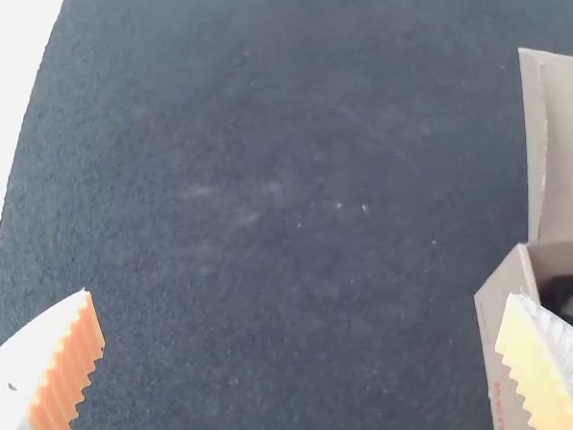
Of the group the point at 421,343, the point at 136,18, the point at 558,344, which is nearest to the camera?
the point at 558,344

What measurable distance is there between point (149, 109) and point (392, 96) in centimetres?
22.6

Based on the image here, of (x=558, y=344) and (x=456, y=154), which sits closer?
(x=558, y=344)

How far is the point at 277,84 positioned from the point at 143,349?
269mm

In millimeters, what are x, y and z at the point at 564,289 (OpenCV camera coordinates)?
(212, 56, 353)

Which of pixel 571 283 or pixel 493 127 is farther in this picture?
pixel 493 127

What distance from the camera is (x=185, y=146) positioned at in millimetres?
441

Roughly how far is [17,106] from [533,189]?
1.553 feet

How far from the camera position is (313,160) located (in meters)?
0.438

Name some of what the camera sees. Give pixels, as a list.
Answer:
- box (535, 278)

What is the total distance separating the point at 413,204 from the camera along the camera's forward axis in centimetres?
42.0

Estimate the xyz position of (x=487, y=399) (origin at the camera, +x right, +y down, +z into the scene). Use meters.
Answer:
(0.145, 0.134, 0.340)

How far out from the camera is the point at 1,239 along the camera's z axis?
0.389m

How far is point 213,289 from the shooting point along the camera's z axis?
377mm

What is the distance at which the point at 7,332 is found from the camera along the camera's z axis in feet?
1.142

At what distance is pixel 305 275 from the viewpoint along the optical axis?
38.6 centimetres

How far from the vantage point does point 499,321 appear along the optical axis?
0.329m
